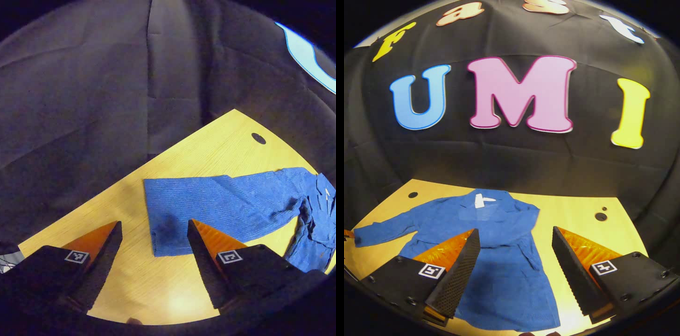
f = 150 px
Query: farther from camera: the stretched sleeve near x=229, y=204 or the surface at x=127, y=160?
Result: The surface at x=127, y=160.
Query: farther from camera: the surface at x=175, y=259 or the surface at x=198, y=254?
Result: The surface at x=175, y=259.
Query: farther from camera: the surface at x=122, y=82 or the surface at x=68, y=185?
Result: The surface at x=68, y=185.
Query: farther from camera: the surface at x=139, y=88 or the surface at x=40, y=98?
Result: The surface at x=139, y=88.
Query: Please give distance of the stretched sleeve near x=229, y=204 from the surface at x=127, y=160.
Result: Approximately 59.0 centimeters.
